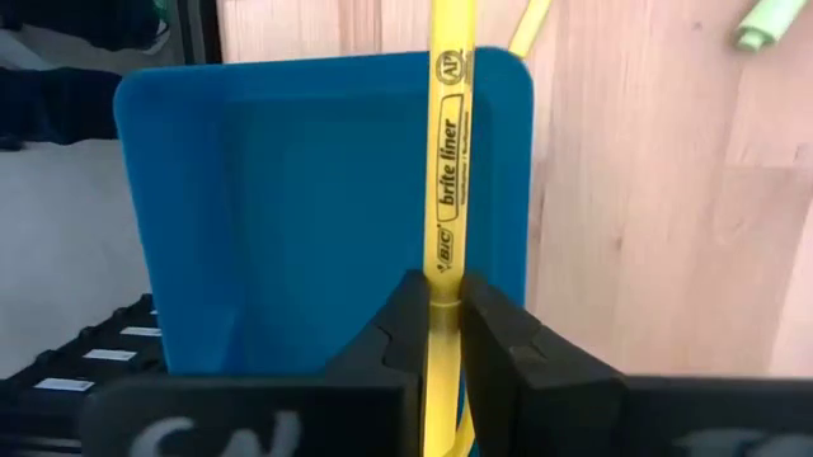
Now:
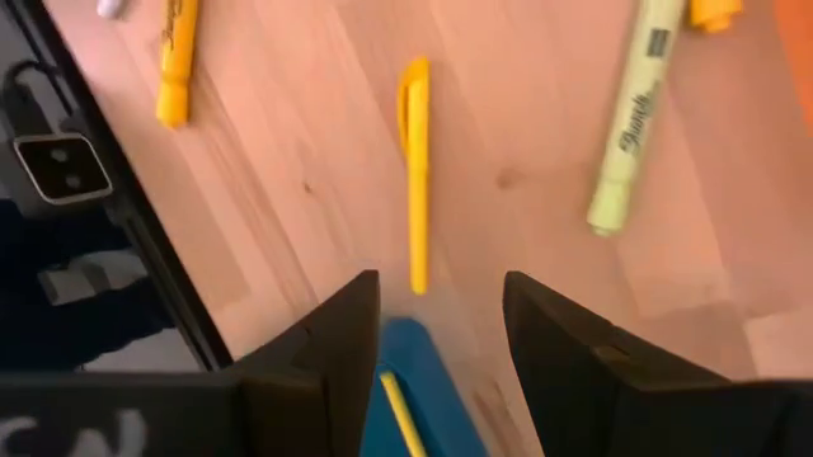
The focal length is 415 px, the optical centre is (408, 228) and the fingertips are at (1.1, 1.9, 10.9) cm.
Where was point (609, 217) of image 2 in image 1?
[771, 20]
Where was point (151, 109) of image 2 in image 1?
out of view
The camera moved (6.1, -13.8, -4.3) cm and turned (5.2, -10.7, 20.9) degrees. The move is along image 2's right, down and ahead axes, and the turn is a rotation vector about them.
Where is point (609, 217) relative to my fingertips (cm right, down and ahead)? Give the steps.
Match in image 1: (771, 20)
Lens distortion: small
Without the rotation = (771, 20) rotated by (-5.2, 10.7, -20.9) degrees = (791, -110)
Disparity in y = -110 - 217 = -327 px
Pixels from centre = -110 - 228 = -338 px
Depth = (focal length × move down - pixels from centre × move ahead) / disparity = (415 × (-13.8) - (-338) × (-4.3)) / (-327) = (-5727 - 1453.4) / (-327) = -7180.4 / (-327) = 22.0 cm
Right of the camera = (x - centre x) × depth / focal length = (609 - 408) × 22.0 / 415 = 10.7 cm
Down from the camera = (y - centre y) × depth / focal length = (217 - 228) × 22.0 / 415 = -0.6 cm
From the fingertips = (right, down, depth) - fingertips = (10.7, -0.6, 22.0) - (1.1, 1.9, 10.9) = (9.6, -2.5, 11.1) cm
If I closed now, would that point be between the fingertips? no
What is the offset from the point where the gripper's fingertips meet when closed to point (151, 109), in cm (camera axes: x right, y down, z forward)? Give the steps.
Match in image 1: out of view, so can't triangulate
Depth ≈ 27.8 cm
Right of the camera ≈ -17.4 cm
Down from the camera ≈ -8.0 cm
From the fingertips = (right, down, depth) - fingertips = (-17.4, -8.0, 27.8) - (1.1, 1.9, 10.9) = (-18.5, -9.9, 16.9) cm
If I closed now, would that point be between the fingertips? no
